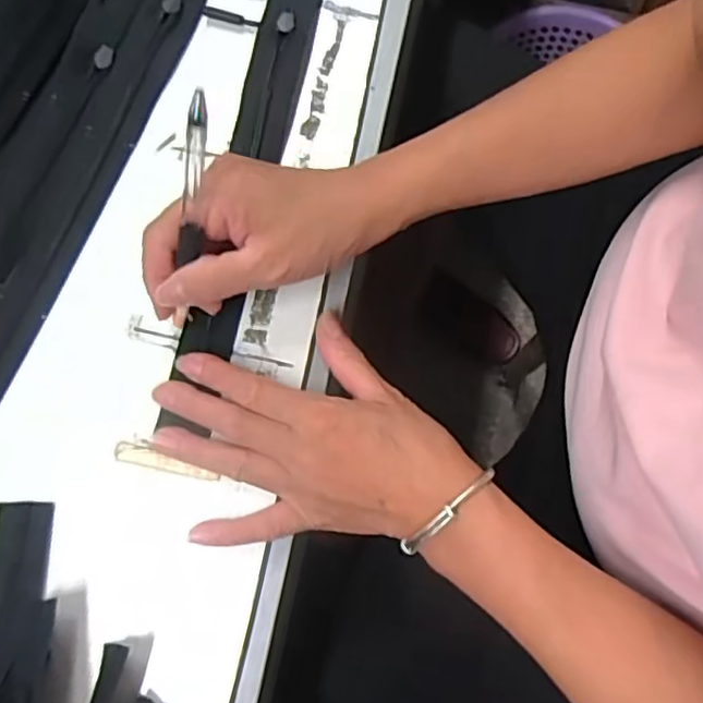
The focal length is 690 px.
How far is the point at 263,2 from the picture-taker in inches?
17.37

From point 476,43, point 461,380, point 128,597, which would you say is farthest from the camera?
point 461,380

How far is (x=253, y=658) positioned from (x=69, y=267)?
0.814ft

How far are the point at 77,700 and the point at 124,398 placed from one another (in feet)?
0.526

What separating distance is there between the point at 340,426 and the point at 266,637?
127 mm

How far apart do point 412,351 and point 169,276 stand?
792 millimetres

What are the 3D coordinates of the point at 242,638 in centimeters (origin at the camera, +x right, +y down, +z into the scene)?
(-6.0, 15.7, 37.1)

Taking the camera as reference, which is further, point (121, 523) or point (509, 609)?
point (121, 523)

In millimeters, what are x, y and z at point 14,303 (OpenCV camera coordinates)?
(-194, -27, 402)

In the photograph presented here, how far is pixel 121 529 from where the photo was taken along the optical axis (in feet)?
1.248

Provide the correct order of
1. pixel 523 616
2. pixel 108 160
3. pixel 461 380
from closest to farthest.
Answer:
pixel 523 616 → pixel 108 160 → pixel 461 380

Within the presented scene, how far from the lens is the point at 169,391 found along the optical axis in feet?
1.246

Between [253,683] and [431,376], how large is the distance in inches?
31.54

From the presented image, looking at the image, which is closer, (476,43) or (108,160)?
(108,160)

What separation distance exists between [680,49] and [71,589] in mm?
425

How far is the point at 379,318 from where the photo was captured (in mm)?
1080

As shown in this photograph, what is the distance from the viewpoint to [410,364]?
1127mm

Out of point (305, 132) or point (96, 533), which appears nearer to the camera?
point (96, 533)

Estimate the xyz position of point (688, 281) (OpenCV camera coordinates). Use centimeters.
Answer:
(16.4, -3.4, 33.2)

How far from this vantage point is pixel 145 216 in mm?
412

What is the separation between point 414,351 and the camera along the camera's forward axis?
3.686ft

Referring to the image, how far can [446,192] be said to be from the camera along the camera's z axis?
37.3cm

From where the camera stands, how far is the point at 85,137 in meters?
0.419
